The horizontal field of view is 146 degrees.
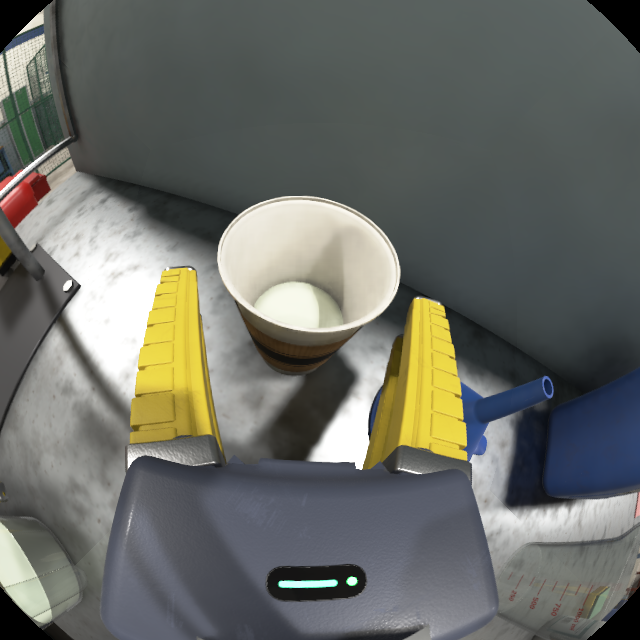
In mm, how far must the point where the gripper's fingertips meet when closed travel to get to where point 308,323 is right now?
31

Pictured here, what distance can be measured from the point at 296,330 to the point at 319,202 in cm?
8.8

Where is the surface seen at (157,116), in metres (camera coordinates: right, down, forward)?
(-0.192, -0.240, 0.181)

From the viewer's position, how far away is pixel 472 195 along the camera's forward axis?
0.157m

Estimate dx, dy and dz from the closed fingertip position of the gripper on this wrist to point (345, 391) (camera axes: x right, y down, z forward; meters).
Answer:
(0.031, 0.064, 0.053)

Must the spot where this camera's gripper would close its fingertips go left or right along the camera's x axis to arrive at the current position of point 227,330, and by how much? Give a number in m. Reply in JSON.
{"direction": "left", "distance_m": 0.070}

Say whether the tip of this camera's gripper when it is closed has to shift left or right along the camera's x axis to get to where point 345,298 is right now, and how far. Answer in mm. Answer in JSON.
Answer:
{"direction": "right", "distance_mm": 28}

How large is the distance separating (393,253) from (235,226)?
0.085 metres

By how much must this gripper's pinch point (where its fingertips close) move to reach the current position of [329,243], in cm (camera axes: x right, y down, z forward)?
(1.6, -4.5, 1.4)

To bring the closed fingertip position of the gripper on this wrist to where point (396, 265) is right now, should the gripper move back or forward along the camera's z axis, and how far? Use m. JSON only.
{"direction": "back", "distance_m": 0.024}

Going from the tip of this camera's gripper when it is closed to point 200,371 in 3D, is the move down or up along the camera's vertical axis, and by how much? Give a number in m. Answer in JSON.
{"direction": "down", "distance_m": 0.022}

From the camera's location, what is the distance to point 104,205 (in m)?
0.262

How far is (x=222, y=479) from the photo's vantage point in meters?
0.044

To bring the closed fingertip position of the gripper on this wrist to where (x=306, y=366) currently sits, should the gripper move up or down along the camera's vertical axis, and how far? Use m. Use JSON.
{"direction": "down", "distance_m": 0.036}

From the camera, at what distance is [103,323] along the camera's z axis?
0.603ft

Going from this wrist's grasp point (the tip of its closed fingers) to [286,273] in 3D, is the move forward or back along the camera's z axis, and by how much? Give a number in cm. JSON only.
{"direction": "forward", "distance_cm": 3.7}

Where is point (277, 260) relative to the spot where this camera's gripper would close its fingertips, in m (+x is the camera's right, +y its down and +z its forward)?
(-0.020, -0.036, 0.023)

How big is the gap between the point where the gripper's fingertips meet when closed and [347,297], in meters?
0.042

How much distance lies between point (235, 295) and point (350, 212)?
0.087 metres

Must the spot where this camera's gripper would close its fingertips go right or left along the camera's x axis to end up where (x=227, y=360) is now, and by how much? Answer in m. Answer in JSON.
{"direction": "left", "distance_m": 0.066}
